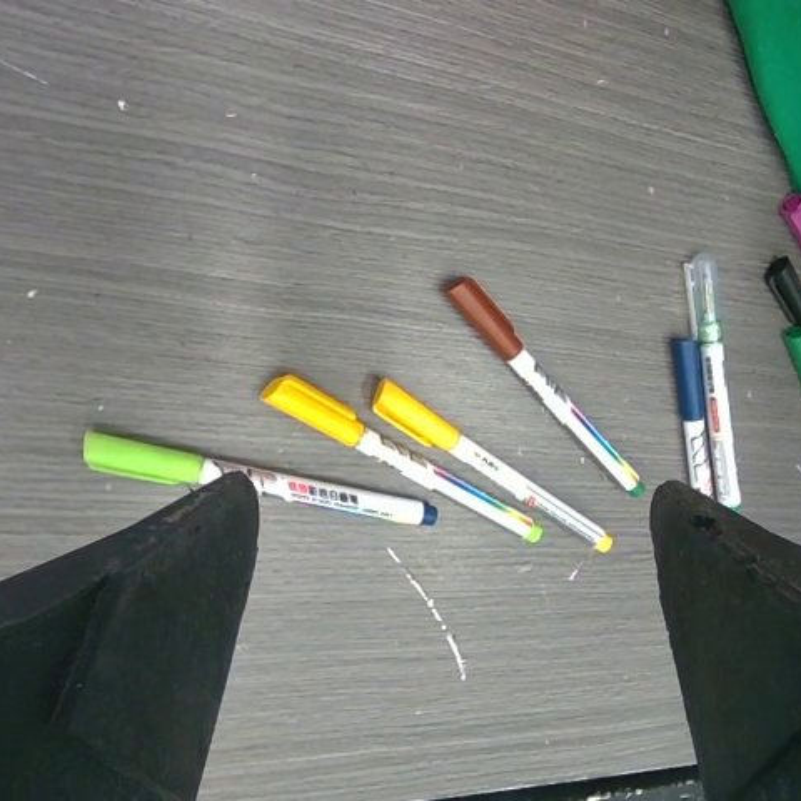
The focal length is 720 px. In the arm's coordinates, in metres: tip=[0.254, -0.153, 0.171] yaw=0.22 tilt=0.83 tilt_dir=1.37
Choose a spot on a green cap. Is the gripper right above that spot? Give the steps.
Green cap: at (122, 458)
Going straight down, the gripper lands at: (306, 407)
Offset right in the image ≈ -0.067 m
Offset up in the image ≈ -0.016 m
Image right, in the arm's axes = (cos(yaw), sin(yaw)) = (cos(0.22), sin(0.22)) = (0.976, 0.218)
Image up, in the arm's axes = (-sin(yaw), cos(yaw)) = (-0.218, 0.976)
Move = offset right × image right + offset up × image up = -0.067 × (0.976, 0.218) + (-0.016) × (-0.218, 0.976) = (-0.062, -0.030) m
New position = tip + move = (0.254, -0.153) + (-0.062, -0.030) = (0.192, -0.183) m
Length of the move = √((-0.062)² + (-0.030)²) = 0.069 m
Lined up (within 0.02 m)? 0.069 ≥ 0.02, so no
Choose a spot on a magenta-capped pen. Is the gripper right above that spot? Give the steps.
Magenta-capped pen: at (795, 209)
Going straight down, the gripper lands at: (306, 407)
Offset right in the image ≈ 0.246 m
Offset up in the image ≈ 0.087 m
Image right, in the arm's axes = (cos(yaw), sin(yaw)) = (cos(0.22), sin(0.22)) = (0.976, 0.218)
Image up, in the arm's axes = (-sin(yaw), cos(yaw)) = (-0.218, 0.976)
Move = offset right × image right + offset up × image up = 0.246 × (0.976, 0.218) + 0.087 × (-0.218, 0.976) = (0.221, 0.139) m
New position = tip + move = (0.254, -0.153) + (0.221, 0.139) = (0.475, -0.014) m
Length of the move = √(0.221² + 0.139²) = 0.261 m
Lined up (within 0.02 m)? 0.261 ≥ 0.02, so no
